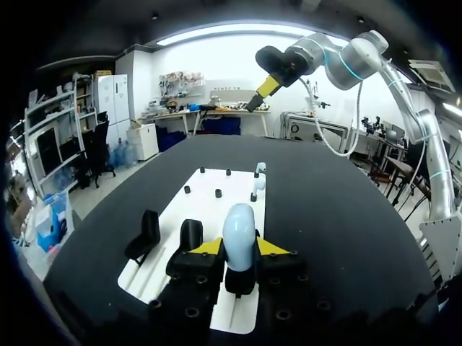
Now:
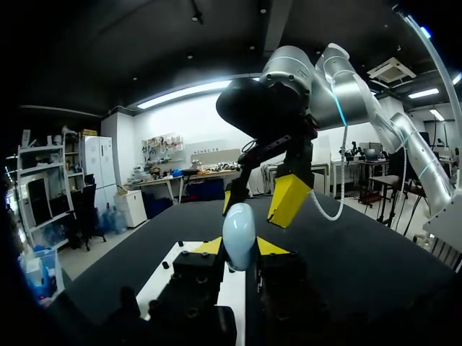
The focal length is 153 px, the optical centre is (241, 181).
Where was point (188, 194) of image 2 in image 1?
[203, 128]
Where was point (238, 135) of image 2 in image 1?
[264, 77]
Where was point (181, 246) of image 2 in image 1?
[202, 173]
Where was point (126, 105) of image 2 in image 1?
[144, 43]
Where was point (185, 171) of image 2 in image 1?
[202, 106]
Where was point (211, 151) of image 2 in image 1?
[232, 89]
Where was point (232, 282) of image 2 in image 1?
[253, 212]
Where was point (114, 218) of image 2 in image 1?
[125, 152]
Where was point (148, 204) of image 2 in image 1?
[161, 137]
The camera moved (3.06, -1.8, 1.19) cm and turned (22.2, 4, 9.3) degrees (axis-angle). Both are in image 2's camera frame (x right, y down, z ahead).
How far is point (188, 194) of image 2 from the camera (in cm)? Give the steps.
Same point in image 1: (203, 128)
Lens distortion: small
Without the rotation = (203, 128) rotated by (-22.2, -4, -9.3) degrees = (190, 196)
Shift in x = 190 − 188 = 2 px, too small to triangulate
Estimated depth ≈ 278.5 cm
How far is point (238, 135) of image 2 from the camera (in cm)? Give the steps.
Same point in image 1: (264, 77)
Lens distortion: too large to triangulate
Estimated depth ≈ 304.1 cm
